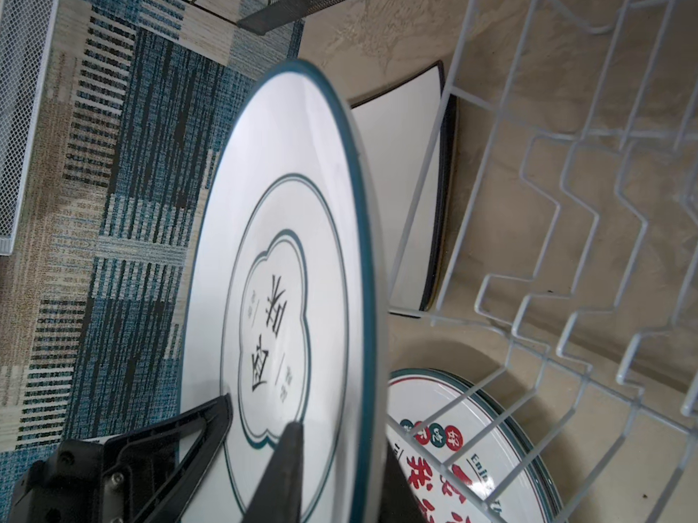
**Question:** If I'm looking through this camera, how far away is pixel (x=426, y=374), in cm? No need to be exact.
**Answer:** ~32 centimeters

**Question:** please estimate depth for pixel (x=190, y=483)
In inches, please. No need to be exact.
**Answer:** ~7 inches

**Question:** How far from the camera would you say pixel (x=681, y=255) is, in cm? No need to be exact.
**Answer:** ~23 centimeters

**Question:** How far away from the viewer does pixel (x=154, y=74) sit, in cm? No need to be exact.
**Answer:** ~56 centimeters

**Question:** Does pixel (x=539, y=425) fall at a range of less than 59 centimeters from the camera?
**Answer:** yes

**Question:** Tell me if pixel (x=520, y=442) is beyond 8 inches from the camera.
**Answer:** yes

